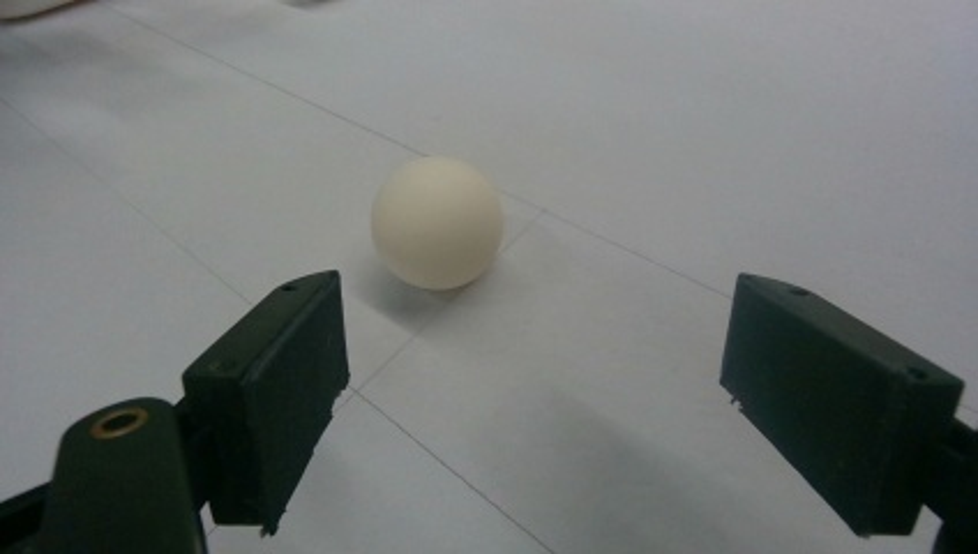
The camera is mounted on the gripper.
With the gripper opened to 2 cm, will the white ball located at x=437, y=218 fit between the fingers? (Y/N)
N.

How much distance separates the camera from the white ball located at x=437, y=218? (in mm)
140

